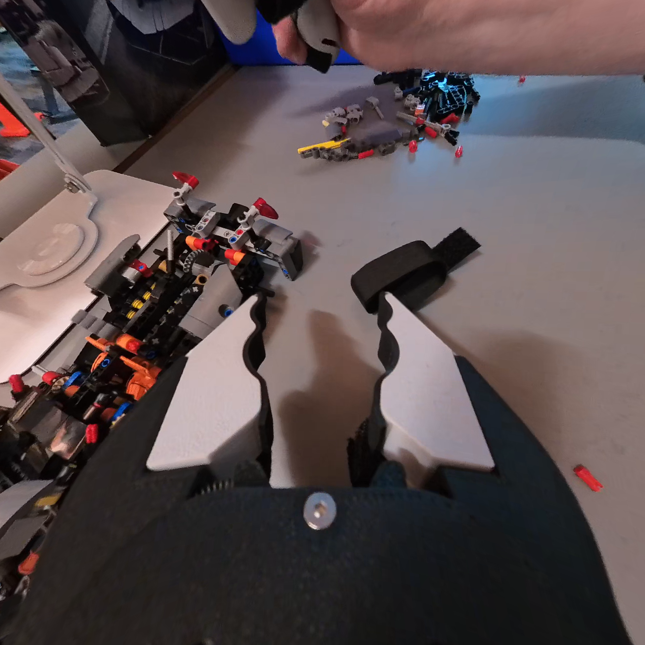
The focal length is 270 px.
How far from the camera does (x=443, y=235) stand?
0.698 ft

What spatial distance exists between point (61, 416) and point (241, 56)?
1.675ft

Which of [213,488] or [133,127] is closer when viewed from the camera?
[213,488]

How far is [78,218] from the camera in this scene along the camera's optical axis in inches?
10.91

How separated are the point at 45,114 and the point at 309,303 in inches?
143.32

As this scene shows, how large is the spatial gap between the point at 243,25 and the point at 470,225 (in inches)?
7.87

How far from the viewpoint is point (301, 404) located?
0.169 m

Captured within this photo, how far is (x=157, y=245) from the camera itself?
0.254 m

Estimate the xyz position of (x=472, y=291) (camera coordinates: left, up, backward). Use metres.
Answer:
(-0.104, 0.021, -0.187)

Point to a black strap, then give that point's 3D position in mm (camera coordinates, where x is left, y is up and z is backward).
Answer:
(415, 265), at (-53, 32, -154)

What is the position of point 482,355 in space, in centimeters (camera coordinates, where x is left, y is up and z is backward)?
(-9.9, -2.0, -16.7)

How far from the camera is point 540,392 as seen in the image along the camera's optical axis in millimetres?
153

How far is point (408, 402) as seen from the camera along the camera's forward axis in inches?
2.93

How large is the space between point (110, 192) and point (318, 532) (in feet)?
1.267

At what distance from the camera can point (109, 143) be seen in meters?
0.351

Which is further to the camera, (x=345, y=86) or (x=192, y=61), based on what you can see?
(x=192, y=61)

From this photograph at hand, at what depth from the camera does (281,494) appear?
0.169 ft

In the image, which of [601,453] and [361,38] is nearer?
[601,453]

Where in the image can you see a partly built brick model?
[195, 279]
